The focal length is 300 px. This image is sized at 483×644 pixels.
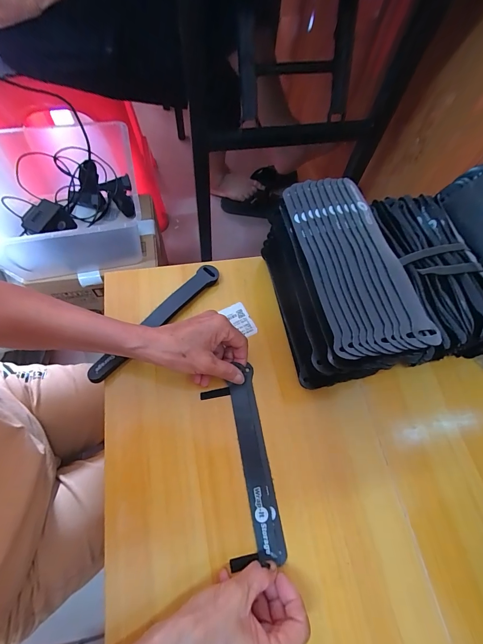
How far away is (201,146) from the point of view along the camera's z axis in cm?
63.5

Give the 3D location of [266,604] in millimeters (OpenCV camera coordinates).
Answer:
(22, 247, 260)

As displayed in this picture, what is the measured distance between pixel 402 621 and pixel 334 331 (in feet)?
0.891

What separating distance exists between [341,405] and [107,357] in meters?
0.278

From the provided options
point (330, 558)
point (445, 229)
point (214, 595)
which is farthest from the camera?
point (445, 229)

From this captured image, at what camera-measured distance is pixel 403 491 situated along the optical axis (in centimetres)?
31.2

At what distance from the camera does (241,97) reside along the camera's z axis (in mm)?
626

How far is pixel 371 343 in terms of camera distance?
0.253m

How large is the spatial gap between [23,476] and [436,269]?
0.486m

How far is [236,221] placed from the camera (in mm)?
1175

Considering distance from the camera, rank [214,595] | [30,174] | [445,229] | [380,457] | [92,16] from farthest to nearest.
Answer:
[30,174], [92,16], [445,229], [380,457], [214,595]

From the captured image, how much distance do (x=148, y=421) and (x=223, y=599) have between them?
169mm

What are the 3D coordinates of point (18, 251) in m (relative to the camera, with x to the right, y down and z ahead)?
(-0.452, -0.142, 0.600)

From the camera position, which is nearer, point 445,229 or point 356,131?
point 445,229

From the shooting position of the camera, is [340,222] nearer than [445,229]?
Yes

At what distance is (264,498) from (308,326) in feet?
0.593

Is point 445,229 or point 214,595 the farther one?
point 445,229

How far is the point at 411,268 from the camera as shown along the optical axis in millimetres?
342

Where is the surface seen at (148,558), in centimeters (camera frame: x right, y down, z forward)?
(-8.7, 22.1, 27.7)

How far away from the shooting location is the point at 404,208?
384 millimetres

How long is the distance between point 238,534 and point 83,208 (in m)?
0.746

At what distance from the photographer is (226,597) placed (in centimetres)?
22.8

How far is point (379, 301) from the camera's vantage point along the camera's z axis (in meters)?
0.269
